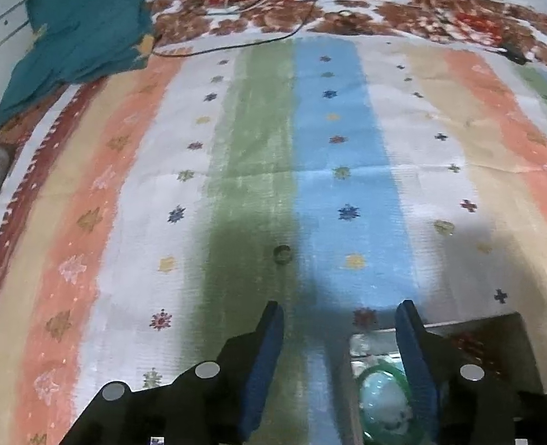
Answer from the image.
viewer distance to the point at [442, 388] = 0.067 m
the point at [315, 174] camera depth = 0.374 m
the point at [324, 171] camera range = 0.376 m
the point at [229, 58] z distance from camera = 0.569 m
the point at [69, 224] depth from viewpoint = 0.363 m
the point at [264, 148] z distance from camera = 0.406 m
